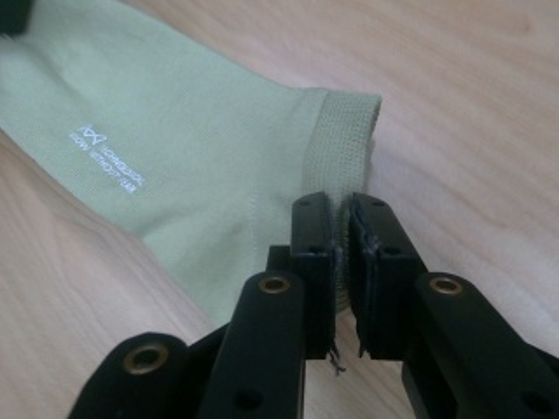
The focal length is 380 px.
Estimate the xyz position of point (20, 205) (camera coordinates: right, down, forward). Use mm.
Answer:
(-121, -2, 183)

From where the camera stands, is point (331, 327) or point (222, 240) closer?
point (331, 327)

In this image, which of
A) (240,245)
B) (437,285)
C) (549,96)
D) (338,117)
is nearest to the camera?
(437,285)

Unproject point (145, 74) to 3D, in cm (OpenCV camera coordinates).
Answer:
(-6.3, -6.5, 18.4)

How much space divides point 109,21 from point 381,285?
0.19m

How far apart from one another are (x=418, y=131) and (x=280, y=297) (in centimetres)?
13.1

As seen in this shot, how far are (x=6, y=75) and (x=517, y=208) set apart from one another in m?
0.24

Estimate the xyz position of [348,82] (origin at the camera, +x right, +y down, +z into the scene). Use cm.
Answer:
(3.4, -6.2, 18.3)

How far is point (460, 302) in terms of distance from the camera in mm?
64

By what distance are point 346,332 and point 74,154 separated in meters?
0.14

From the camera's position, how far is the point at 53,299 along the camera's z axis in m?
0.17

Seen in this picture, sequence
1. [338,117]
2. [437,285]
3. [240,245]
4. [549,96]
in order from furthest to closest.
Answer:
[549,96] → [240,245] → [338,117] → [437,285]

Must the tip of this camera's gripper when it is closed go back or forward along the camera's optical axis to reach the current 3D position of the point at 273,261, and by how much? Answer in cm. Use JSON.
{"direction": "back", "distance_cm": 2.8}

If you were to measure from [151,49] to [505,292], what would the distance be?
0.634 ft

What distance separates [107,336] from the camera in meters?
0.16

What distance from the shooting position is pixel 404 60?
7.22 inches

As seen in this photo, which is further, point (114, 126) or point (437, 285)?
point (114, 126)

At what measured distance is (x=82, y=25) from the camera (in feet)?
0.62

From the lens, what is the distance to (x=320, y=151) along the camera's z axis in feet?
0.34

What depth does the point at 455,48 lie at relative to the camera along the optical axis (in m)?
0.18

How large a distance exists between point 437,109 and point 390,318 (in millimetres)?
129

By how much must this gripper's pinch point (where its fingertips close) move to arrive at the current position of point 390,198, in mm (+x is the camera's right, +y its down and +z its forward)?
(33, -11, 49)

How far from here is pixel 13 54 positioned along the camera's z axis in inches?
7.40

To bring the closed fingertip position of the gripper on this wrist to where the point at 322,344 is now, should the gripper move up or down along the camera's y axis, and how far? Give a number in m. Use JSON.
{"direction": "down", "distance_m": 0.021}

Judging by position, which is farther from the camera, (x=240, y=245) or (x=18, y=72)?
(x=18, y=72)

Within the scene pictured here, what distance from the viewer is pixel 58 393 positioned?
15.2 centimetres

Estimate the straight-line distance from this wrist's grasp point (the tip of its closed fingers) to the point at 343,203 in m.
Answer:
0.01
